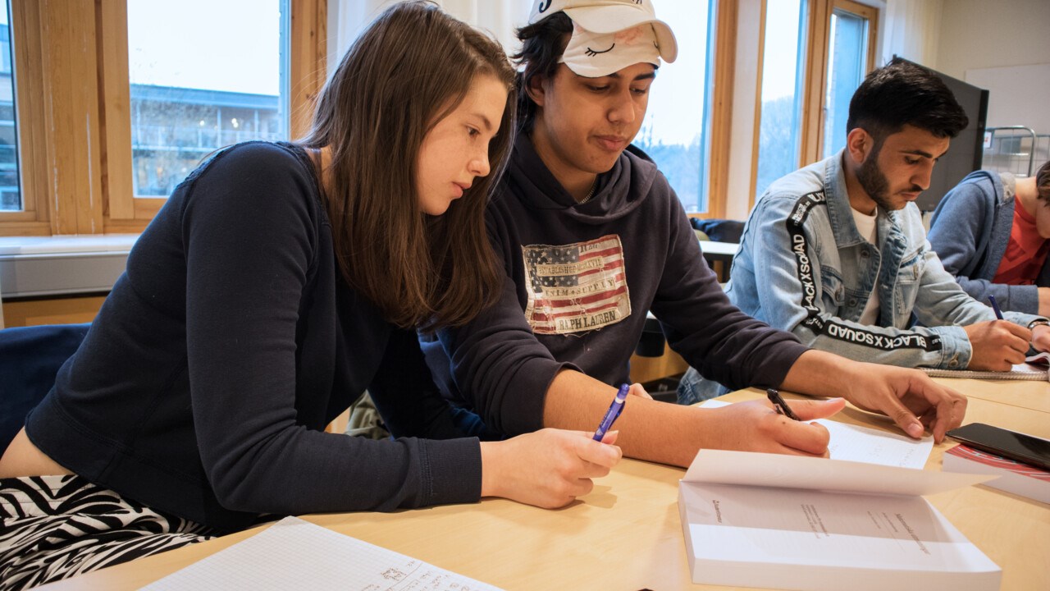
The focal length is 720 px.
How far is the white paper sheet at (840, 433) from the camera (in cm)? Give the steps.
Edges: (701, 406), (933, 447)
Physical size ≈ 32.6 cm
Size in the image = √((933 − 701)² + (447 − 406)²) = 236 px
Distance from the camera = focal length × physical size / size in the image = 720 × 32.6 / 236 = 99.5 cm
